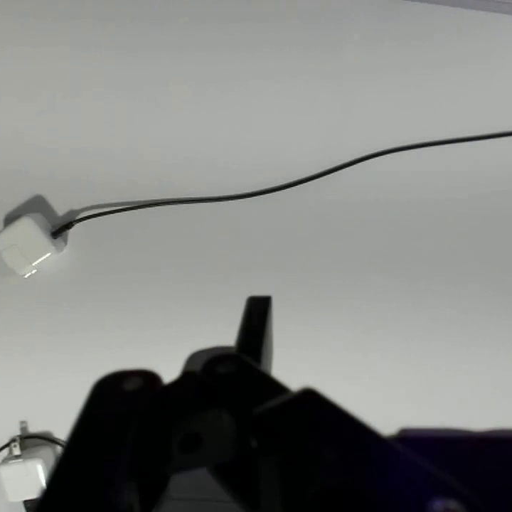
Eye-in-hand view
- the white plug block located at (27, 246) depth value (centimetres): 47.6
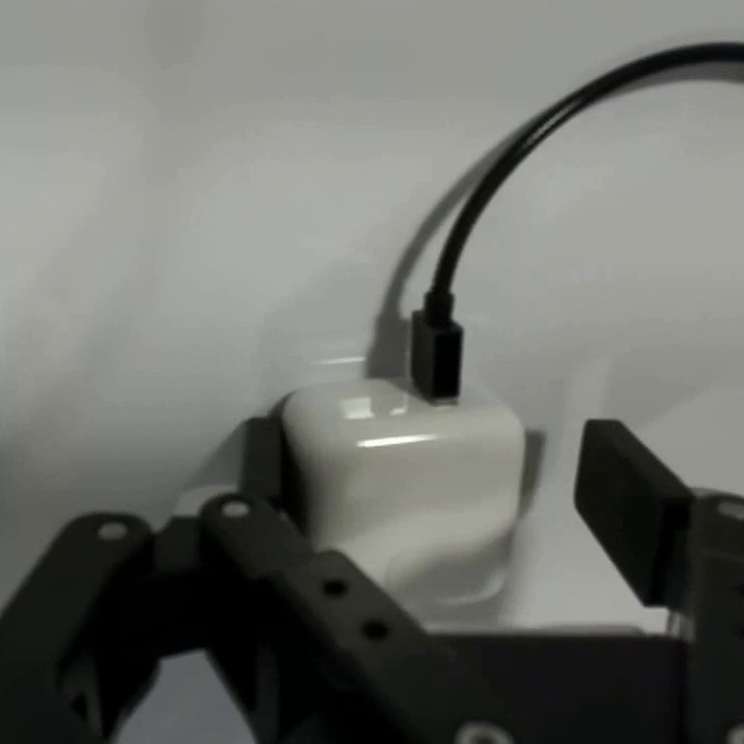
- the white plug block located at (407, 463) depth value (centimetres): 13.3
